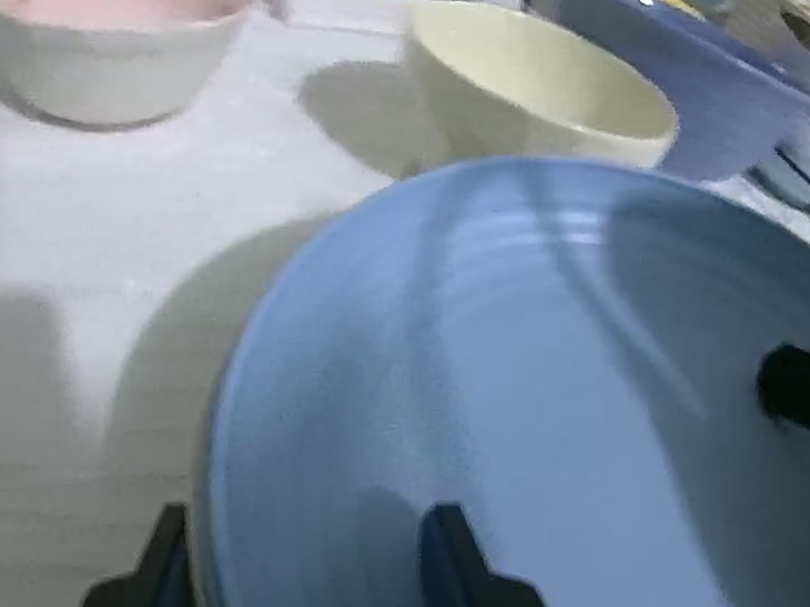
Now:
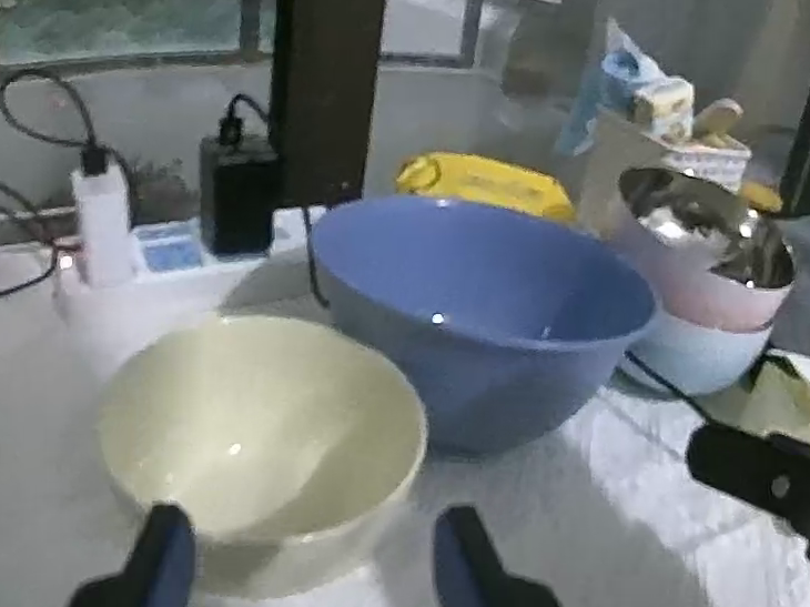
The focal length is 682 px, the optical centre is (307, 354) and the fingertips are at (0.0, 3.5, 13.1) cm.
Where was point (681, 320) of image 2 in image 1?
out of view
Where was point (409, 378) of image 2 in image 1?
[649, 80]
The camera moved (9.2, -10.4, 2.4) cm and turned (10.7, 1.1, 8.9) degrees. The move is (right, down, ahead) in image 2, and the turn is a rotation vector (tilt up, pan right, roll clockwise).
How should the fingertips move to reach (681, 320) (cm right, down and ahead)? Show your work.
Same point in image 1: out of view, so can't triangulate
Depth by eye ≈ 30.7 cm
Right of the camera ≈ 18.9 cm
Down from the camera ≈ -1.7 cm
Offset = (right, down, depth) − fingertips = (18.9, -1.7, 30.7) − (0.0, 3.5, 13.1) = (18.9, -5.2, 17.6) cm
Would the fingertips close on that exact spot? no
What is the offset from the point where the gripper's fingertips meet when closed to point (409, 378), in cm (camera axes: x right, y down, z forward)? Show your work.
Same point in image 1: (649, 80)
Lens distortion: too large to triangulate
Depth by eye ≈ 26.9 cm
Right of the camera = (x − centre x) × depth / focal length = (409 − 307) × 26.9 / 682 = 4.0 cm
Down from the camera = (y − centre y) × depth / focal length = (378 − 354) × 26.9 / 682 = 0.9 cm
Offset = (right, down, depth) − fingertips = (4.0, 0.9, 26.9) − (0.0, 3.5, 13.1) = (4.0, -2.6, 13.8) cm
Would the fingertips close on that exact spot? no
